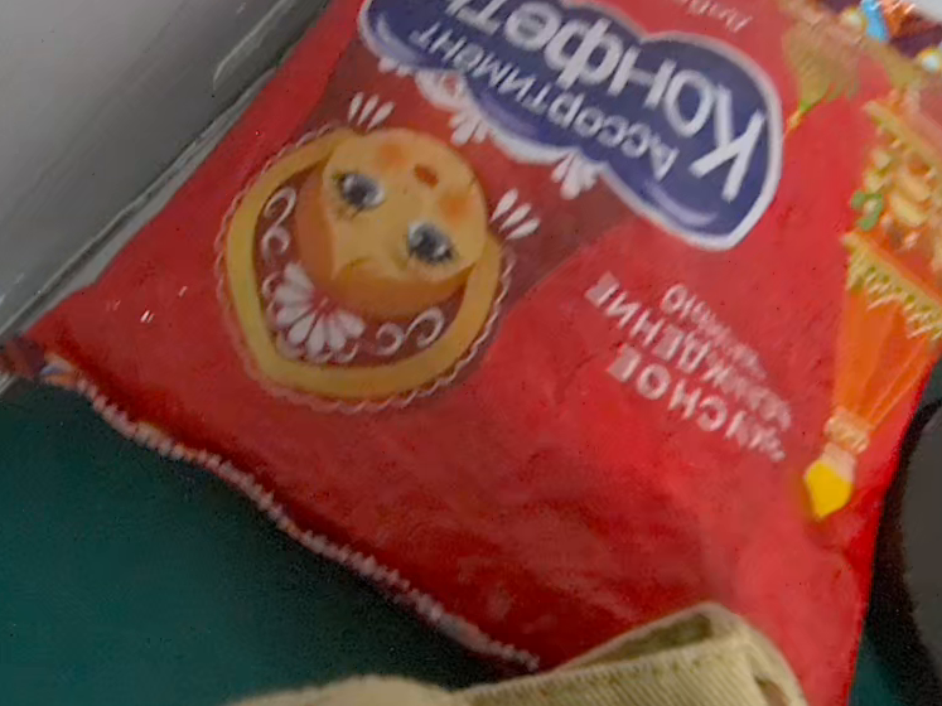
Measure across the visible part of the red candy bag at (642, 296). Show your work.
Physical size ≈ 19.2 cm
Endpoints: (254, 101), (904, 429)
Apparent size = √((904 - 254)² + (429 - 101)²) = 728 px
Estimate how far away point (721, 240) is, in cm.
21.6
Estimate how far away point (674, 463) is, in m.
0.195
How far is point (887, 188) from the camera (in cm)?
23.5
